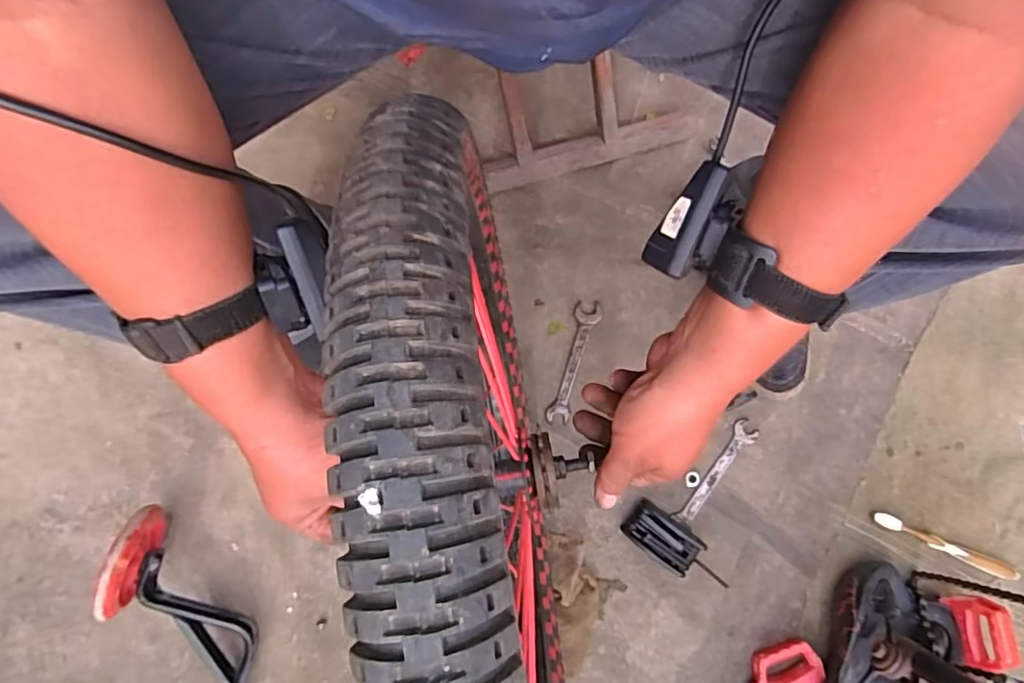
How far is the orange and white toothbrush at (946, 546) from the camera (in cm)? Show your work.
Edges: (871, 514), (1020, 579)
True size across the line of sight ≈ 18.0 cm
Size in pixels = √((1020 - 871)² + (579 - 514)²) = 163 px
Focal length ≈ 600 px
Distance from the camera = focal length × true size / size in pixels = 600 × 18.0 / 163 = 66.3 cm
